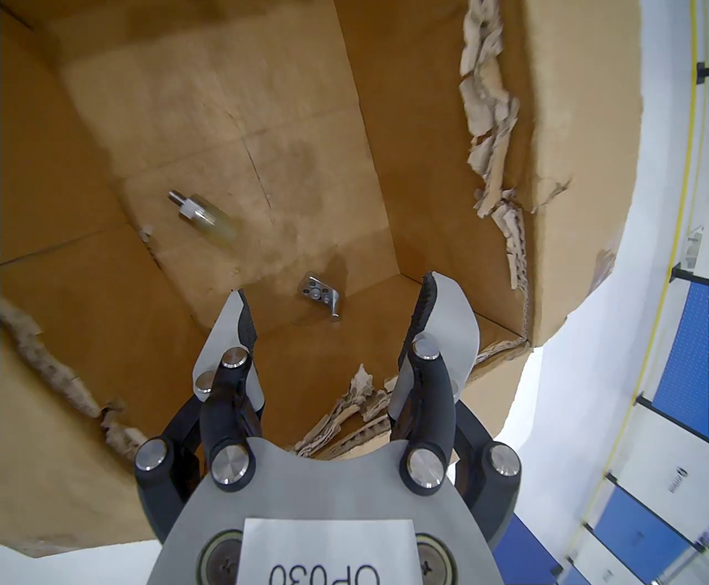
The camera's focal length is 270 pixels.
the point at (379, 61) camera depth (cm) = 18.7
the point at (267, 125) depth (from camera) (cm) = 21.9
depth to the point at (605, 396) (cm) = 212.0
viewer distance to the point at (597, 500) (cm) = 291.6
